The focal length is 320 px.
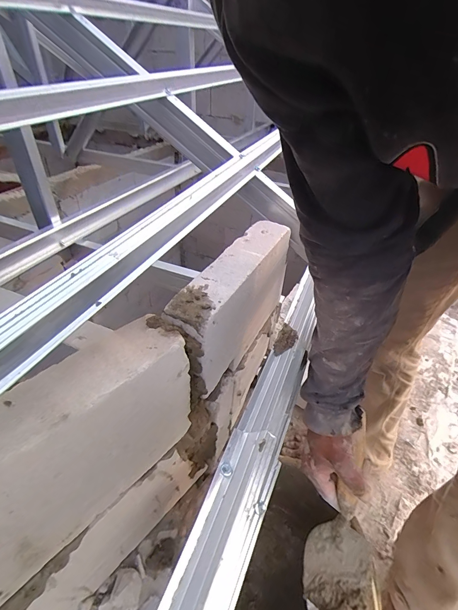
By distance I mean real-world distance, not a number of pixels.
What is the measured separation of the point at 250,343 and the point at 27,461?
45.5 centimetres

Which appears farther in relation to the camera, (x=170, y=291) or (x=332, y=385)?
(x=170, y=291)

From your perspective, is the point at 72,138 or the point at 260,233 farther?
the point at 72,138

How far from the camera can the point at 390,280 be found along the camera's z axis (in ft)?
1.111

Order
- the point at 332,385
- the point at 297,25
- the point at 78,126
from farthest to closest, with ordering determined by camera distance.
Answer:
the point at 78,126 > the point at 332,385 > the point at 297,25

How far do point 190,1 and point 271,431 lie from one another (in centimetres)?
178.8

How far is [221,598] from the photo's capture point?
0.760 ft

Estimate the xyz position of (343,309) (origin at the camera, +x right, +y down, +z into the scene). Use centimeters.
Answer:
(12.7, 0.5, 35.6)

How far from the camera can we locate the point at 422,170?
0.780 feet

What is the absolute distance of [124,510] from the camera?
1.467ft

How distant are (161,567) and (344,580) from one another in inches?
12.59

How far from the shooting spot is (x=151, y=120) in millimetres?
724

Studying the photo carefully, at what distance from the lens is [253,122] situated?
2.403 metres

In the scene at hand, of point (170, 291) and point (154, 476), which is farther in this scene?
point (170, 291)

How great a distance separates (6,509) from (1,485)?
0.035 meters

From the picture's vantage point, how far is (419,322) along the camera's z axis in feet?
1.462

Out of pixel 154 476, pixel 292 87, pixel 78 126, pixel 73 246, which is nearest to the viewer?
pixel 292 87

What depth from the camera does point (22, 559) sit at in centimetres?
32.7

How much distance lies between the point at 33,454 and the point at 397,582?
545 millimetres

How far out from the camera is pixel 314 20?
161 millimetres

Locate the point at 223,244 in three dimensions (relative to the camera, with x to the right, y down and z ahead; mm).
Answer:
(-17, -184, 980)

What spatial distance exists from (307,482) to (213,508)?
362 mm

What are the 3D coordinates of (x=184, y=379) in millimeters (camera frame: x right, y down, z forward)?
(-58, 97, 418)
